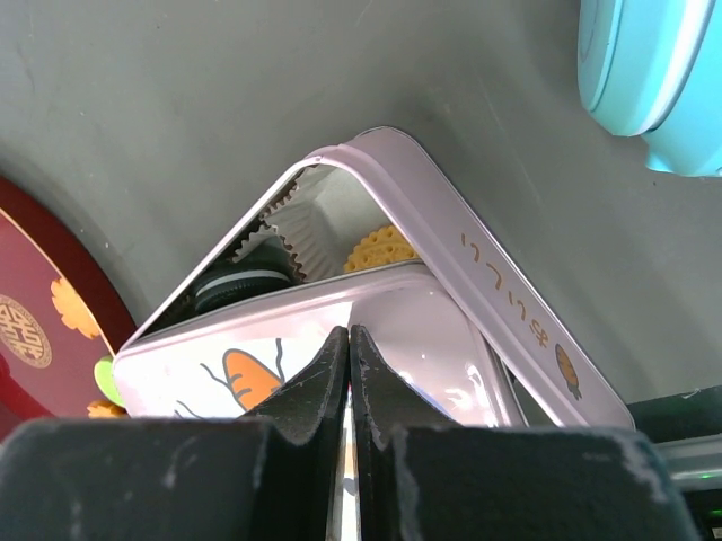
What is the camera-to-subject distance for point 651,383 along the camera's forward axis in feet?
0.59

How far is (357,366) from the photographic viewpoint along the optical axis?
4.11 inches

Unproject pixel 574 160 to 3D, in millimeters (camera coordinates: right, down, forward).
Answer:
(77, -41, 157)

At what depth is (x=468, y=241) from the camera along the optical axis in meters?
0.16

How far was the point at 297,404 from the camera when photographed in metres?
0.08

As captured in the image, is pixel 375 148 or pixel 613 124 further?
pixel 375 148

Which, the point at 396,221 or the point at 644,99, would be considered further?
the point at 396,221

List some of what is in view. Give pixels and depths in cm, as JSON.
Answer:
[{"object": "pink tin", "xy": [496, 287], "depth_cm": 15.5}, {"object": "black cookie", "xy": [241, 282], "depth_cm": 19.2}, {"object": "orange cookie", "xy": [381, 248], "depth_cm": 18.0}]

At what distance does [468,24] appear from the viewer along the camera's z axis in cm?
15.2

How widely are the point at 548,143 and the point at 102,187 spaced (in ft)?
0.79

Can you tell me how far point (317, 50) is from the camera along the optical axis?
17.6 centimetres

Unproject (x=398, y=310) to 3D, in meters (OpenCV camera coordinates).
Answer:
(0.012, 0.012, 0.145)

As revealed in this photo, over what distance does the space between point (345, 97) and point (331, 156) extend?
5.8 cm

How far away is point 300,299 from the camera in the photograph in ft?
0.52

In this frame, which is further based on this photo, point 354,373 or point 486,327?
point 486,327

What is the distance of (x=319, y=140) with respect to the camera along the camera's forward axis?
192 mm

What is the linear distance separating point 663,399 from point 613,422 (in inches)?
1.31

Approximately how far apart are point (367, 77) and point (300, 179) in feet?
0.16
